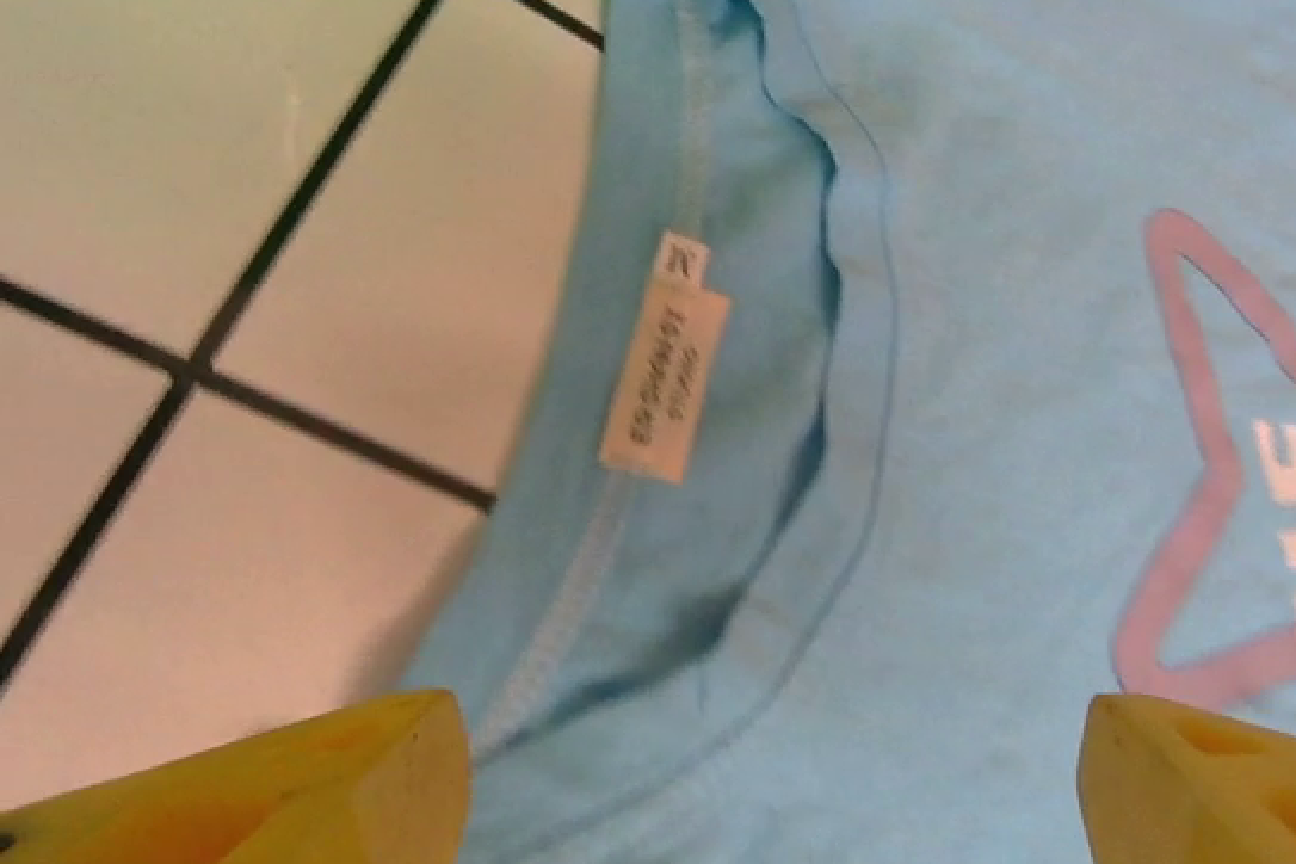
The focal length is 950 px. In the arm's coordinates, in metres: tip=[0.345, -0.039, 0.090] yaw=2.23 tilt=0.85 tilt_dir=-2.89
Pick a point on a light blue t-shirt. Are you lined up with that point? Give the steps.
Light blue t-shirt: pixel (1115, 239)
Going straight down, the gripper lands at: (578, 715)
Offset right in the picture: about 0.138 m
Offset up in the picture: about 0.119 m
Picture right, in the arm's axes = (cos(yaw), sin(yaw)) = (cos(2.23), sin(2.23)) = (-0.612, 0.790)
Picture up, in the arm's axes = (-sin(yaw), cos(yaw)) = (-0.790, -0.612)
Move = offset right * picture right + offset up * picture up = 0.138 * (-0.612, 0.790) + 0.119 * (-0.790, -0.612) = (-0.178, 0.036) m
New position = tip + move = (0.345, -0.039) + (-0.178, 0.036) = (0.167, -0.003) m
Distance to move = sqrt((-0.178)^2 + 0.036^2) = 0.182 m
Lined up (within 0.02 m)? 0.182 >= 0.02, so no
